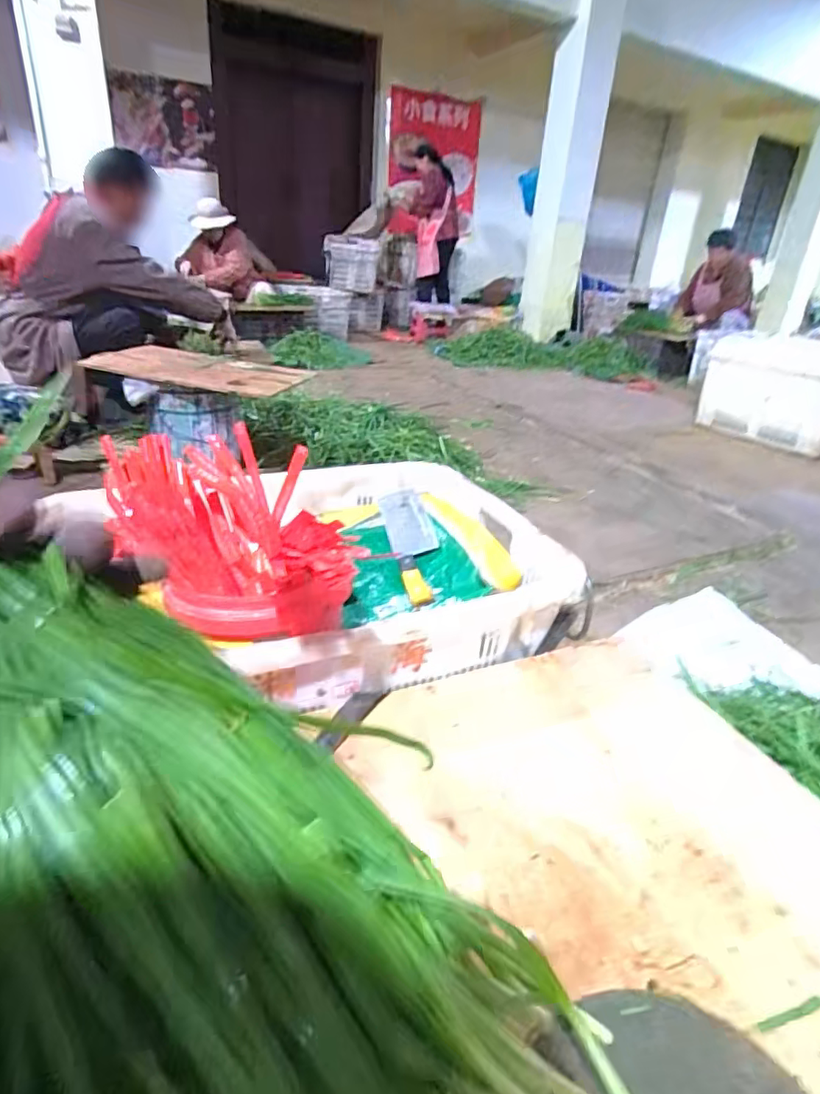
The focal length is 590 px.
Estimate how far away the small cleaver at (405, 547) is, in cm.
87.6
